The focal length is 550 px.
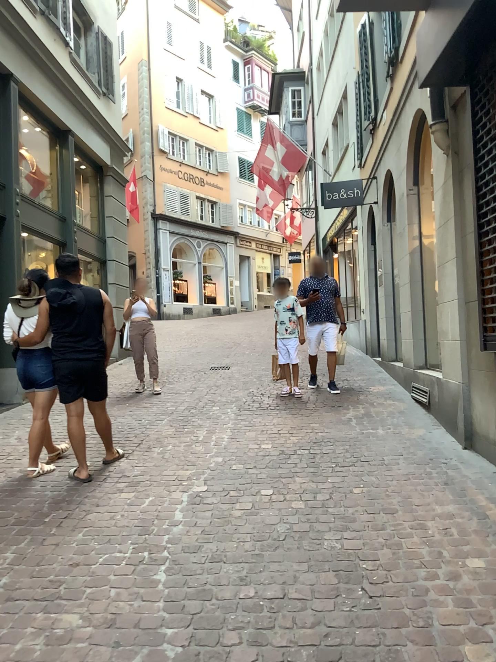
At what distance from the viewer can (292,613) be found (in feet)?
7.25

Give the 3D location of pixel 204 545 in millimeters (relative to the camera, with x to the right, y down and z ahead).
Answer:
(-219, 1132, 2811)

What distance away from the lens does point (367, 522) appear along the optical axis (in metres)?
2.98

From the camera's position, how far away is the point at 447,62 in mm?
3734

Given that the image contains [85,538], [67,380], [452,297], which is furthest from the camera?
[452,297]

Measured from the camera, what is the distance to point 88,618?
2238mm

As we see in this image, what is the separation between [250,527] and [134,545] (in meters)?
0.62

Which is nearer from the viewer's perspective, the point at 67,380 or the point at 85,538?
the point at 85,538

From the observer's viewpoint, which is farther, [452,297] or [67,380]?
[452,297]

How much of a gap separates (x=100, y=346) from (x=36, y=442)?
93cm

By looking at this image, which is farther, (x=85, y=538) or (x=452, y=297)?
(x=452, y=297)

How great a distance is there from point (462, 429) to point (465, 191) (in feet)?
5.97

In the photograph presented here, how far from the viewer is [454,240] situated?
14.0 ft

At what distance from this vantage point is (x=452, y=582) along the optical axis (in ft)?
7.74

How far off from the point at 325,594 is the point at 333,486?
1253mm

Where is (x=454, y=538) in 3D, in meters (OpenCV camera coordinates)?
(1.03, 1.06, 2.74)

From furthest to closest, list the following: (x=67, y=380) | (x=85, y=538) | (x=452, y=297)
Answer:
(x=452, y=297)
(x=67, y=380)
(x=85, y=538)

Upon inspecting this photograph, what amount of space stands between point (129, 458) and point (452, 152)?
3.46 m

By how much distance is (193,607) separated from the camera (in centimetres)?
227

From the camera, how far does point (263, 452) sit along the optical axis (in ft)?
14.3

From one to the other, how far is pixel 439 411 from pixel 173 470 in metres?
2.34

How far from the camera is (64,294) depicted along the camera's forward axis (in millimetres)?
3980

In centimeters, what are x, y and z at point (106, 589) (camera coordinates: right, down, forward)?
(-62, 118, 244)
